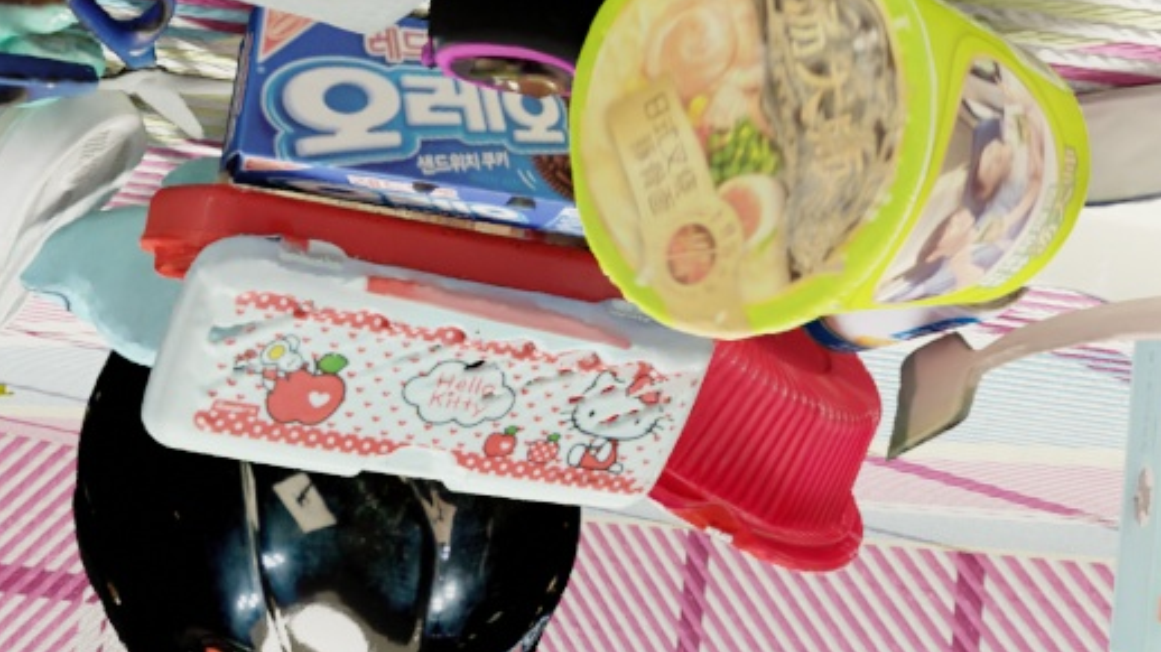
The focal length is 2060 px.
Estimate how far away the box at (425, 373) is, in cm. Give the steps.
Edges: (161, 333), (686, 420)
True size ≈ 18.6 cm
Size in pixels = √((686 - 161)² + (420 - 333)²) = 532 px
Distance = focal length × true size / size in pixels = 2060 × 18.6 / 532 = 72.0 cm
